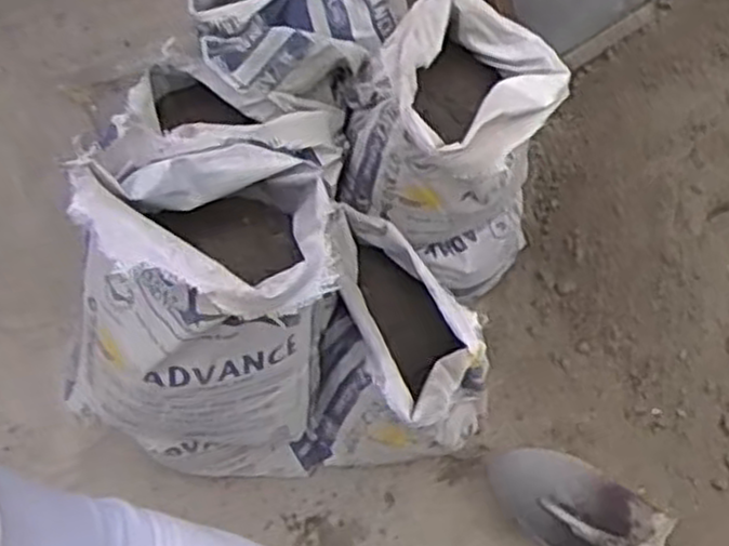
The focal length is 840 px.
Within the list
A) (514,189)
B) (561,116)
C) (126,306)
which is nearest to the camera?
(126,306)

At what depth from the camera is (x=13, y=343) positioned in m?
1.62

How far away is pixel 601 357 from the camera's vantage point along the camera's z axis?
1.64m

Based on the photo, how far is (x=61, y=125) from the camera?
5.996 feet

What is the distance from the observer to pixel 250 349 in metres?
1.06

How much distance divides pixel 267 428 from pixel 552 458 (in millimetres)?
509

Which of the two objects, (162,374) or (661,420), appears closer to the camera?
(162,374)

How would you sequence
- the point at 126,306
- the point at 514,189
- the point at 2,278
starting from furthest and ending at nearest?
the point at 2,278 → the point at 514,189 → the point at 126,306

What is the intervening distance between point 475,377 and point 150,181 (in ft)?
1.78

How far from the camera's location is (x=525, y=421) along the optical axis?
157.9cm

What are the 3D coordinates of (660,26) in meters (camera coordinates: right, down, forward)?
(0.653, -0.544, 1.871)

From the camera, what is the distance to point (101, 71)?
1.87m

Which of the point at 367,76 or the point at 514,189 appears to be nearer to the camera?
the point at 367,76

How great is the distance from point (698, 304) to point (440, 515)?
0.62m

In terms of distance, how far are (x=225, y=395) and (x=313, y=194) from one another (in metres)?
0.29

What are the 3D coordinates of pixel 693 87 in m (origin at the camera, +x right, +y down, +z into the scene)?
(0.662, -0.374, 1.702)

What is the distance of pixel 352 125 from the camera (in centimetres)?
131.2

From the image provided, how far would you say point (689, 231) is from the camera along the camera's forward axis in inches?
64.36

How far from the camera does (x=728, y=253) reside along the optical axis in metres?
1.75

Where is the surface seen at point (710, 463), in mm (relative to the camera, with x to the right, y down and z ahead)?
(629, 346, 1533)

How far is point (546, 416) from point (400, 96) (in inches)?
29.62

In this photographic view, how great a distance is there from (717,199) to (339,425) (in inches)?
36.27
